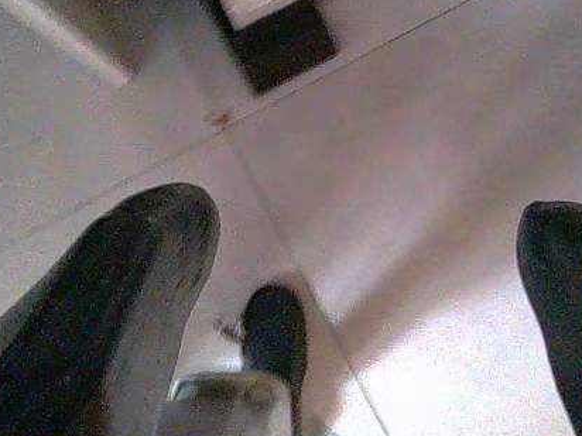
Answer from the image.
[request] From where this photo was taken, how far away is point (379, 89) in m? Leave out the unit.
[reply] 0.633
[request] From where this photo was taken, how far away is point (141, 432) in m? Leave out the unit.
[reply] 0.075
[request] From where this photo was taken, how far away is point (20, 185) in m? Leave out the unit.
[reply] 0.673
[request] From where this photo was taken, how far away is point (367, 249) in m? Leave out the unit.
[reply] 0.637
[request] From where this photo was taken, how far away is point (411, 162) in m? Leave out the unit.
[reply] 0.631
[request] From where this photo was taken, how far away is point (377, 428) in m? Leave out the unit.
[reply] 0.638
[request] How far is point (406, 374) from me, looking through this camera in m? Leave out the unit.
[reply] 0.635
